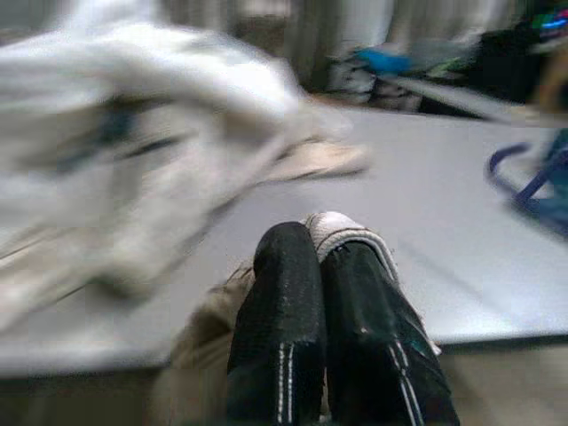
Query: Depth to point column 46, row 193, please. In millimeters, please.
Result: 235 mm
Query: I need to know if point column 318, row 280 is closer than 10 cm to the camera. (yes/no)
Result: yes
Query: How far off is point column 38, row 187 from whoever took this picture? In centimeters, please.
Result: 23.3 cm
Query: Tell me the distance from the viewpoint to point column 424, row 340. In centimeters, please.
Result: 6.3 cm
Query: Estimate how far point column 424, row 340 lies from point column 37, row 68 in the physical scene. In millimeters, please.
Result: 258 mm
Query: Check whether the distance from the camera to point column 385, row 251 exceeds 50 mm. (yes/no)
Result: yes
